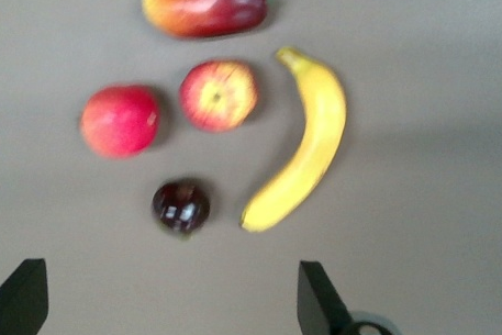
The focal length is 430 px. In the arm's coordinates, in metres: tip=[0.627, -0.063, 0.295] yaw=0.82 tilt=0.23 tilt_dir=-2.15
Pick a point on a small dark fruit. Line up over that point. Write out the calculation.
Small dark fruit: at (179, 204)
Spot straight below the gripper: (253, 144)
Error right in the image: about -0.071 m
Error up in the image: about -0.055 m
Image right, in the arm's axes = (cos(yaw), sin(yaw)) = (cos(0.82), sin(0.82)) = (0.682, 0.731)
Image up, in the arm's axes = (-sin(yaw), cos(yaw)) = (-0.731, 0.682)
Move = error right * image right + error up * image up = -0.071 * (0.682, 0.731) + (-0.055) * (-0.731, 0.682) = (-0.008, -0.089) m
Goal = tip + move = (0.627, -0.063) + (-0.008, -0.089) = (0.619, -0.152) m
Length of the move = sqrt((-0.008)^2 + (-0.089)^2) = 0.089 m
Lined up before the move (within 0.02 m)? 0.089 >= 0.02, so no
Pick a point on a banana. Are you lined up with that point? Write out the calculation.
Banana: at (289, 188)
Spot straight below the gripper: (253, 144)
Error right in the image: about 0.038 m
Error up in the image: about -0.037 m
Image right, in the arm's axes = (cos(yaw), sin(yaw)) = (cos(0.82), sin(0.82)) = (0.682, 0.731)
Image up, in the arm's axes = (-sin(yaw), cos(yaw)) = (-0.731, 0.682)
Move = error right * image right + error up * image up = 0.038 * (0.682, 0.731) + (-0.037) * (-0.731, 0.682) = (0.053, 0.003) m
Goal = tip + move = (0.627, -0.063) + (0.053, 0.003) = (0.680, -0.060) m
Length of the move = sqrt(0.053^2 + 0.003^2) = 0.053 m
Lined up (within 0.02 m)? 0.053 >= 0.02, so no
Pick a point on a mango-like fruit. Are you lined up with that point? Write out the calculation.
Mango-like fruit: at (211, 1)
Spot straight below the gripper: (253, 144)
Error right in the image: about -0.033 m
Error up in the image: about 0.142 m
Image right, in the arm's axes = (cos(yaw), sin(yaw)) = (cos(0.82), sin(0.82)) = (0.682, 0.731)
Image up, in the arm's axes = (-sin(yaw), cos(yaw)) = (-0.731, 0.682)
Move = error right * image right + error up * image up = -0.033 * (0.682, 0.731) + 0.142 * (-0.731, 0.682) = (-0.126, 0.073) m
Goal = tip + move = (0.627, -0.063) + (-0.126, 0.073) = (0.501, 0.010) m
Length of the move = sqrt((-0.126)^2 + 0.073^2) = 0.146 m
Lined up (within 0.02 m)? 0.146 >= 0.02, so no
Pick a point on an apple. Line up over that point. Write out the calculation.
Apple: at (219, 92)
Spot straight below the gripper: (253, 144)
Error right in the image: about -0.026 m
Error up in the image: about 0.060 m
Image right, in the arm's axes = (cos(yaw), sin(yaw)) = (cos(0.82), sin(0.82)) = (0.682, 0.731)
Image up, in the arm's axes = (-sin(yaw), cos(yaw)) = (-0.731, 0.682)
Move = error right * image right + error up * image up = -0.026 * (0.682, 0.731) + 0.060 * (-0.731, 0.682) = (-0.062, 0.022) m
Goal = tip + move = (0.627, -0.063) + (-0.062, 0.022) = (0.565, -0.041) m
Length of the move = sqrt((-0.062)^2 + 0.022^2) = 0.066 m
Lined up before the move (within 0.02 m)? 0.066 >= 0.02, so no
